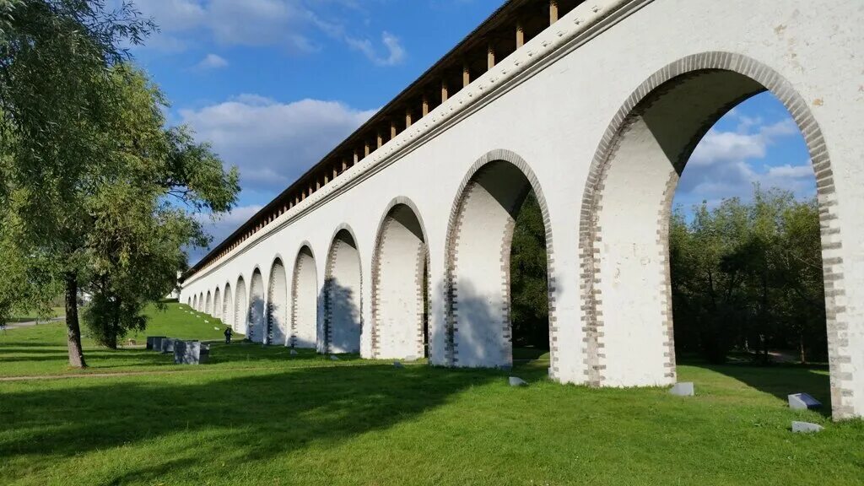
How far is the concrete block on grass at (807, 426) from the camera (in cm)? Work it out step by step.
Endpoints: (791, 426), (823, 428)
Real size: about 35.7 cm
Apparent size = sqrt((823 - 791)^2 + (428 - 426)^2) = 32 px
Focal length: about 630 px
Distance = focal length * real size / apparent size = 630 * 35.7 / 32 = 702.8 cm
